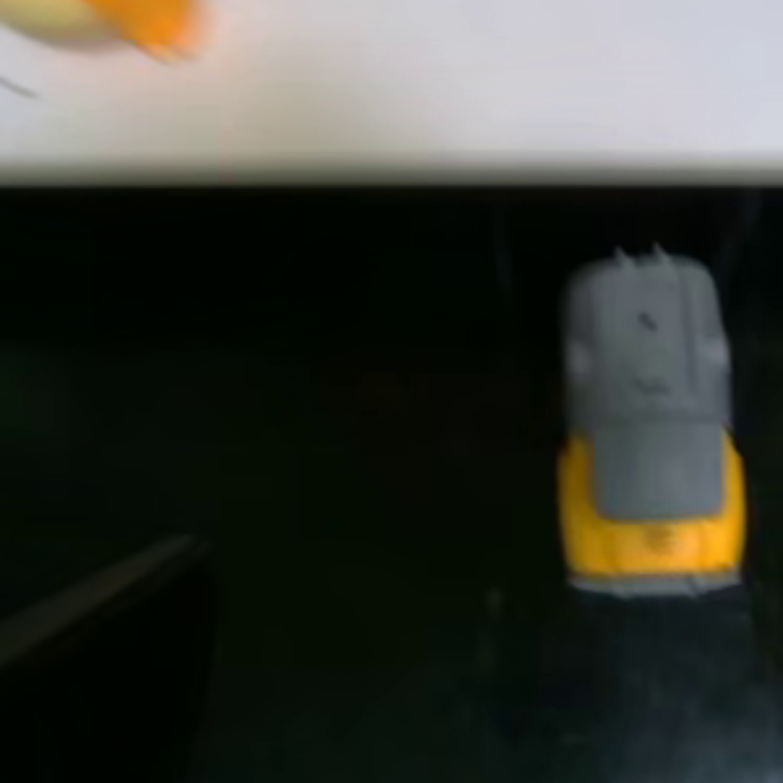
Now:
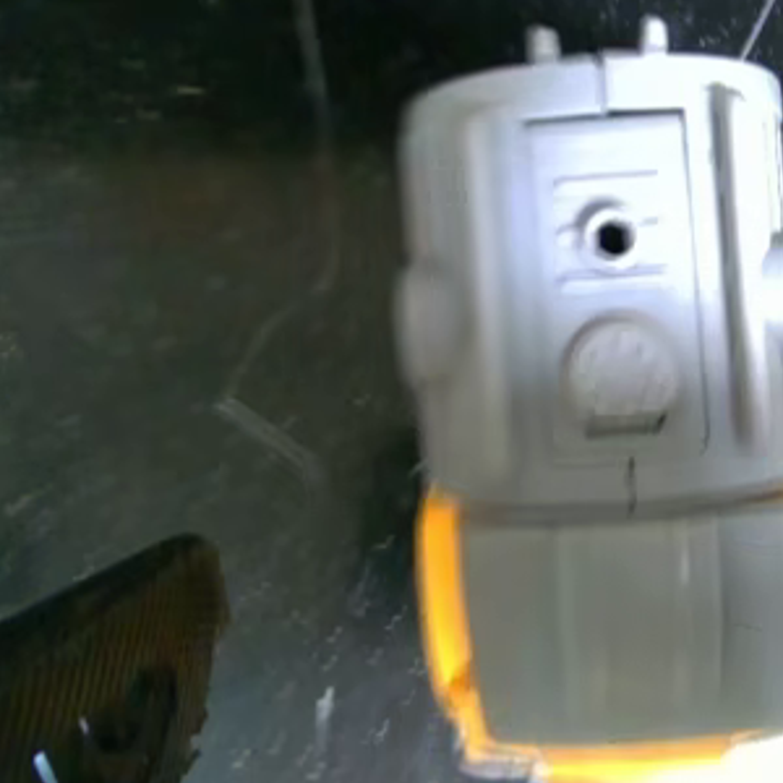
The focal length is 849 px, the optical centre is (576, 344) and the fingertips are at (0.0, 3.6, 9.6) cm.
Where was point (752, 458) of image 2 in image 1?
[698, 401]
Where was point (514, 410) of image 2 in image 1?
[613, 382]
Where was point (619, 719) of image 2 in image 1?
[651, 495]
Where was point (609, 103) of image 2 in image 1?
[646, 282]
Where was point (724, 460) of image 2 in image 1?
[688, 402]
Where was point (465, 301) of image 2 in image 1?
[593, 346]
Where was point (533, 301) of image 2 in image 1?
[621, 345]
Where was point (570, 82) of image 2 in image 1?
[630, 267]
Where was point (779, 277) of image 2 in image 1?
[706, 340]
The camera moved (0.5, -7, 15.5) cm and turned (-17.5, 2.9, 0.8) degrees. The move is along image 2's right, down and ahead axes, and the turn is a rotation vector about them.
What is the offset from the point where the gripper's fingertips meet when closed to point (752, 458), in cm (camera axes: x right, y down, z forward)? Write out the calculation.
Match in image 1: (698, 401)
Lens distortion: small
Corrected for the turn = (698, 401) rotated by (17.5, -2.9, -0.8) degrees = (656, 137)
Disparity in y = 137 - 458 = -321 px
Pixels from centre = 137 - 344 = -207 px
Depth = (focal length * move down - pixels from centre * move ahead) / disparity = (849 * (-7) - (-207) * 15.5) / (-321) = (-5943 - (-3208.5)) / (-321) = -2734.5 / (-321) = 8.5 cm
Right of the camera = (x - centre x) * depth / focal length = (752 - 576) * 8.5 / 849 = 1.8 cm
Down from the camera = (y - centre y) * depth / focal length = (458 - 344) * 8.5 / 849 = 1.1 cm
From the fingertips = (right, down, depth) - fingertips = (1.8, 1.1, 8.5) - (0.0, 3.6, 9.6) = (1.8, -2.5, -1.1) cm
Between the fingers? no
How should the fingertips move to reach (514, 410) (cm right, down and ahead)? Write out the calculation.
Match in image 1: (613, 382)
Lens distortion: small
Corrected for the turn = (613, 382) rotated by (17.5, -2.9, -0.8) degrees = (569, 117)
Disparity in y = 117 - 410 = -293 px
Pixels from centre = 117 - 344 = -227 px
Depth = (focal length * move down - pixels from centre * move ahead) / disparity = (849 * (-7) - (-227) * 15.5) / (-293) = (-5943 - (-3518.5)) / (-293) = -2424.5 / (-293) = 8.3 cm
Right of the camera = (x - centre x) * depth / focal length = (514 - 576) * 8.3 / 849 = -0.6 cm
Down from the camera = (y - centre y) * depth / focal length = (410 - 344) * 8.3 / 849 = 0.6 cm
From the fingertips = (right, down, depth) - fingertips = (-0.6, 0.6, 8.3) - (0.0, 3.6, 9.6) = (-0.6, -3.0, -1.3) cm
Between the fingers? no
